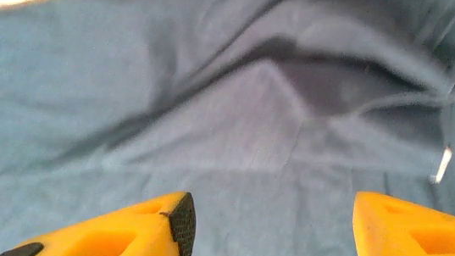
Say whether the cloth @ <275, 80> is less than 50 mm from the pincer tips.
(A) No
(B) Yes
A
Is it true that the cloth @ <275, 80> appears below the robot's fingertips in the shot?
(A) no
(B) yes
A
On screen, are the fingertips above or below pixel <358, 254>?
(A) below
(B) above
B
